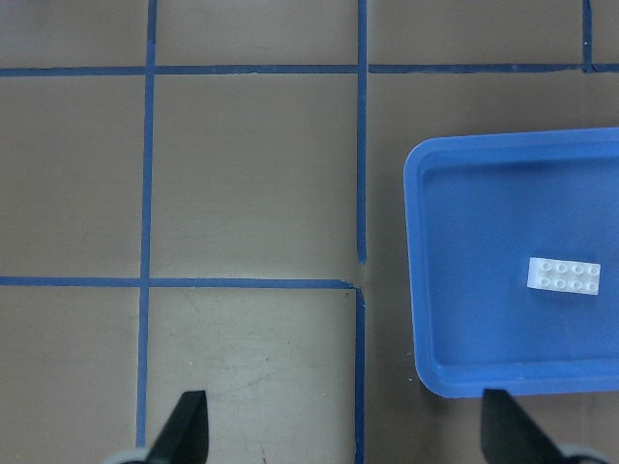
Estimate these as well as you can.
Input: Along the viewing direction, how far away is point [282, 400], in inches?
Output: 19.4 in
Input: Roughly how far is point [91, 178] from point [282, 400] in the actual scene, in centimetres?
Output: 33.1 cm
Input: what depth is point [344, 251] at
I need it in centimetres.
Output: 49.5 cm
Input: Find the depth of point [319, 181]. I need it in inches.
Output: 19.7 in
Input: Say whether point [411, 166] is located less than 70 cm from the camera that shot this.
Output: yes
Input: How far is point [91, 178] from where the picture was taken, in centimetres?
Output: 51.1 cm
